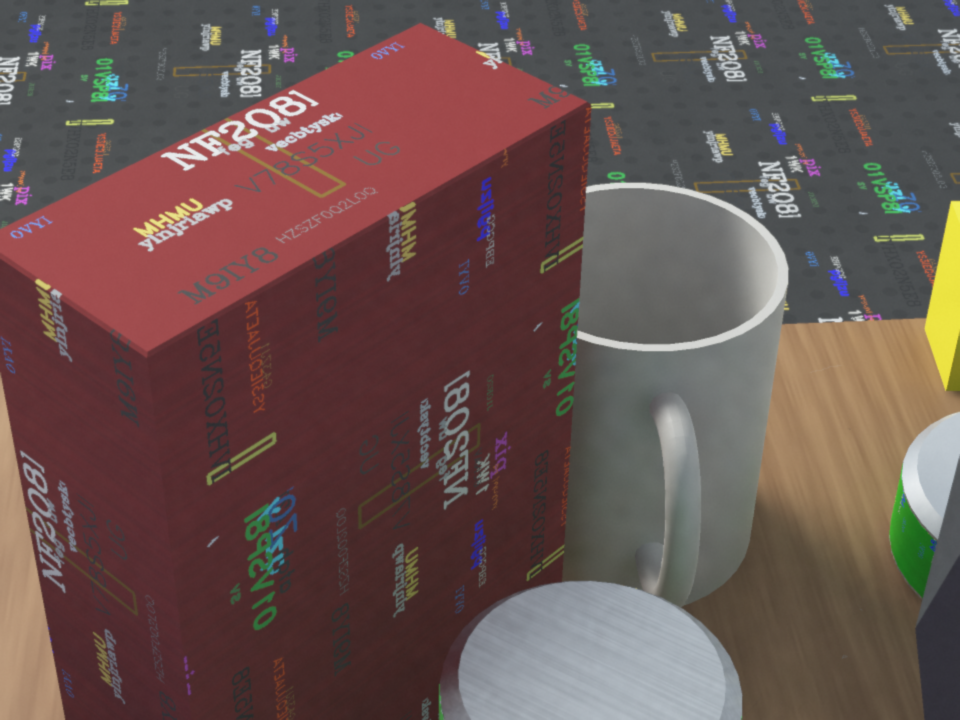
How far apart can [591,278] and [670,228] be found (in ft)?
0.103

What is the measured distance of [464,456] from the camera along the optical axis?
0.483m

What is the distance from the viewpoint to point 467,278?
0.448 metres

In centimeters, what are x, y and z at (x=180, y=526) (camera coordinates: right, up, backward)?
(-6.6, -3.7, -40.7)

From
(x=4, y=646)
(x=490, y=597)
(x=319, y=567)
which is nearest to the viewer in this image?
(x=319, y=567)

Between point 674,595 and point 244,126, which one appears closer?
point 244,126

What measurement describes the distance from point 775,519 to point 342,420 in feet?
0.752

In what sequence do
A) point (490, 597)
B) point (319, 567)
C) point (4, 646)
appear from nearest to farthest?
point (319, 567) → point (490, 597) → point (4, 646)

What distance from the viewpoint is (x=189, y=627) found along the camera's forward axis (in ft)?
1.397

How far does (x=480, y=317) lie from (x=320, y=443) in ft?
0.181

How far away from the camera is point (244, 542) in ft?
1.402

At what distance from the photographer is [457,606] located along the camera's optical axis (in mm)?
516

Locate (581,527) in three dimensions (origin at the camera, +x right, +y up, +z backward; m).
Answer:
(0.031, -0.051, -0.565)

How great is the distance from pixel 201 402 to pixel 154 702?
0.324ft

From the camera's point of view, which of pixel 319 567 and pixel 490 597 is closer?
pixel 319 567

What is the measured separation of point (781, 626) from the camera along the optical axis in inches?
22.87

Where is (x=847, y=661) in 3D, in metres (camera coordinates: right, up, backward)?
(0.113, -0.093, -0.570)

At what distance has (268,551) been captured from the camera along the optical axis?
0.436m

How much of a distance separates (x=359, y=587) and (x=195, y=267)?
113 mm

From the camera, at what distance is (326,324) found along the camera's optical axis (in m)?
0.414

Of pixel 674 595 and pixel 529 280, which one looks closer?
pixel 529 280

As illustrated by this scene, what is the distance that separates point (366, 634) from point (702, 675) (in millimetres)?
114

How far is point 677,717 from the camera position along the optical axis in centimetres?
39.3
